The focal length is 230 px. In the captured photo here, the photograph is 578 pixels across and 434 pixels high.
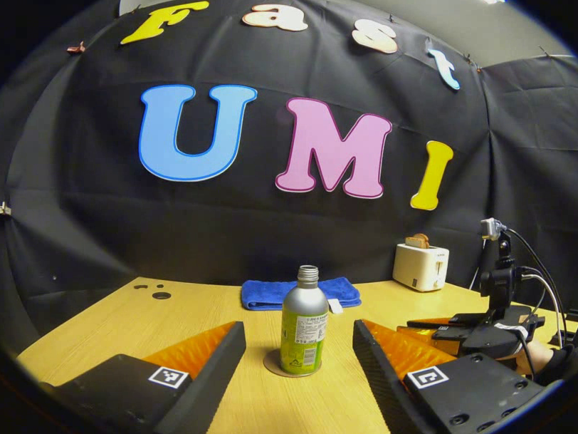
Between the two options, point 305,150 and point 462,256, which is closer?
point 305,150

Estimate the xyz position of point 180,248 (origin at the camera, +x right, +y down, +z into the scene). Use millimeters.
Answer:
(-303, 97, 585)

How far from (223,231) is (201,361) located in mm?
532

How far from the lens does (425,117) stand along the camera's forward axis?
2.155 ft

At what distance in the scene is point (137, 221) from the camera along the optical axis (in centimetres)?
54.2

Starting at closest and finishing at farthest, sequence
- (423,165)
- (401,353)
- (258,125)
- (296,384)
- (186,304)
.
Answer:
(401,353)
(296,384)
(186,304)
(258,125)
(423,165)

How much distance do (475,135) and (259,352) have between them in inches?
47.22

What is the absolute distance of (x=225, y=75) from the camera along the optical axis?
0.521 metres

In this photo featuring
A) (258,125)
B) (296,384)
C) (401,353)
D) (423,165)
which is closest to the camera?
(401,353)

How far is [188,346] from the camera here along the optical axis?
9.8 centimetres

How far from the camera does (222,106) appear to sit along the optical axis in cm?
53.6

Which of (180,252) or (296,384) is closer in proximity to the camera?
(296,384)

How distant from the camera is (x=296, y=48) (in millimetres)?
539

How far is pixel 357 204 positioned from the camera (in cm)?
66.4

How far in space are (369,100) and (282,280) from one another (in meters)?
0.691

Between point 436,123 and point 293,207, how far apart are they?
0.659 m

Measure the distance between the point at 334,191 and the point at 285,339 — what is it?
47.8 cm

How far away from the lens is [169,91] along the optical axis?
0.494 m

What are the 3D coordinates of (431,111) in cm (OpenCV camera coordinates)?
(52.6, -45.9, 65.8)

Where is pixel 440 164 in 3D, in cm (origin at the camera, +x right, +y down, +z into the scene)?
(56.3, -22.5, 70.3)

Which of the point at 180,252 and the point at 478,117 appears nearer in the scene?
the point at 180,252

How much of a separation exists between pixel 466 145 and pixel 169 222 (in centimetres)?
114.0

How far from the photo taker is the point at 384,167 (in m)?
0.658
